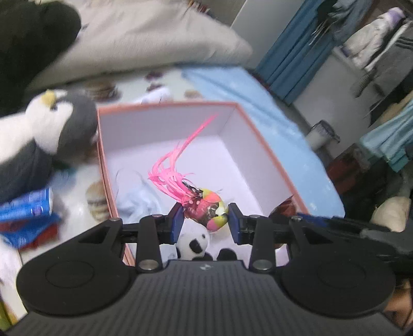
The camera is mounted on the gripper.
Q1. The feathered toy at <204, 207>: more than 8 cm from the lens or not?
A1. Yes

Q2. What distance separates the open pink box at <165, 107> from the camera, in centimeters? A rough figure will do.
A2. 34 cm

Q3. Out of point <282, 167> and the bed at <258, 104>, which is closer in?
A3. Point <282, 167>

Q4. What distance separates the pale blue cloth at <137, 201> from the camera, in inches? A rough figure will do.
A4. 13 in

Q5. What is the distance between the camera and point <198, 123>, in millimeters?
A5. 421 mm

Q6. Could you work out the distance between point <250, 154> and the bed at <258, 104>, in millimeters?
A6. 353 mm

